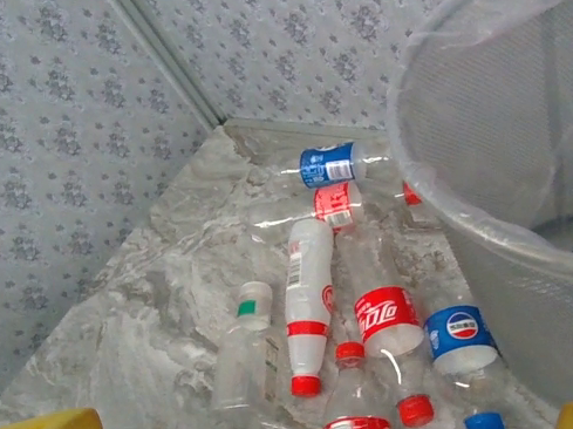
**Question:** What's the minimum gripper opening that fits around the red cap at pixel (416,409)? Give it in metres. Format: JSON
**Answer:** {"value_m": 0.029}

